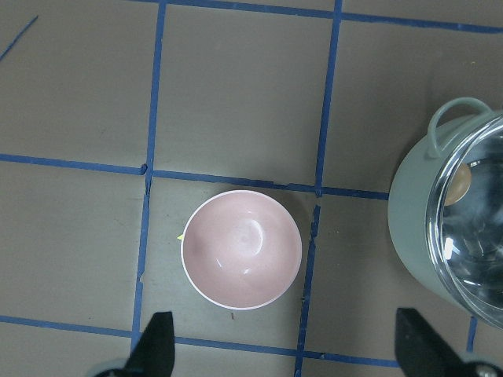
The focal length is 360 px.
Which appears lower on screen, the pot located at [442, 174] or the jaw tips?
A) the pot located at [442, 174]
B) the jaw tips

B

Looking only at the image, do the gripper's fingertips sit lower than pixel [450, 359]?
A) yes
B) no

B

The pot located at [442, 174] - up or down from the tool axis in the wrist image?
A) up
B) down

A

